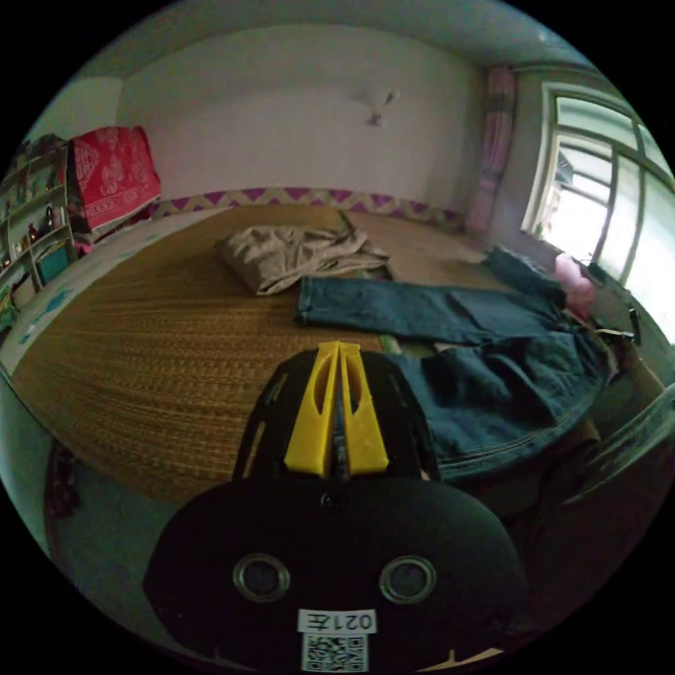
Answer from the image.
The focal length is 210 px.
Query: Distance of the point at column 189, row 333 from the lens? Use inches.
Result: 13.0 in
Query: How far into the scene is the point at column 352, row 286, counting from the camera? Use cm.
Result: 48.6 cm
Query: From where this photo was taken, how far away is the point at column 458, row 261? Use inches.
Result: 35.1 in
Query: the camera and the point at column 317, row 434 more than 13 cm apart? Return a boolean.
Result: false
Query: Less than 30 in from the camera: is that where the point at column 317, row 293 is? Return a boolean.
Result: true
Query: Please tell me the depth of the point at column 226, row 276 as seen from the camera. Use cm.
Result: 50.2 cm
